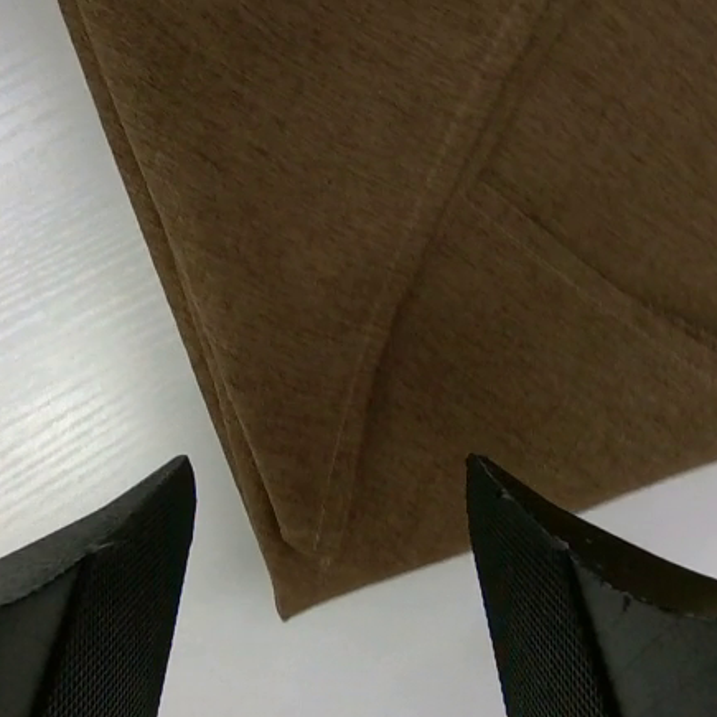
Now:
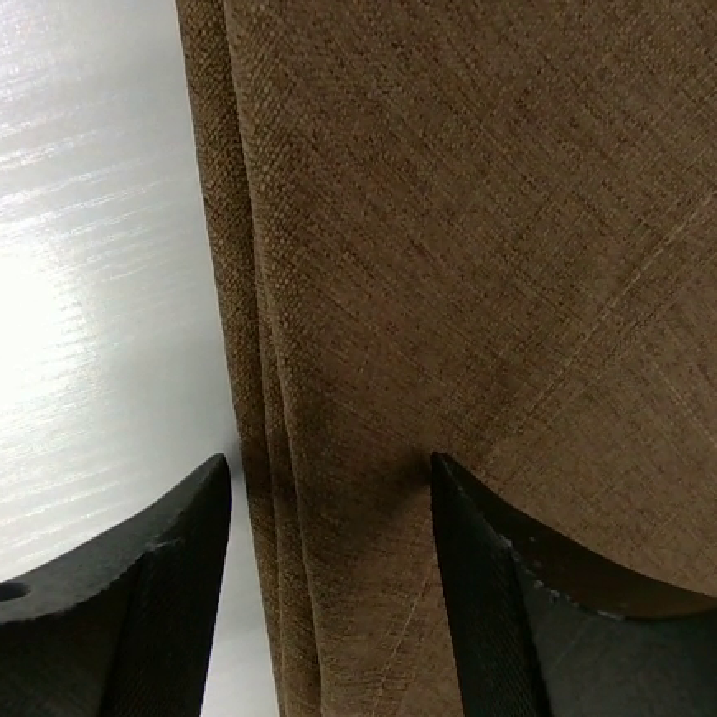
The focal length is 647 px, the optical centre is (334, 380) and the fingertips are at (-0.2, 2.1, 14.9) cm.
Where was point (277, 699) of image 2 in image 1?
[251, 528]
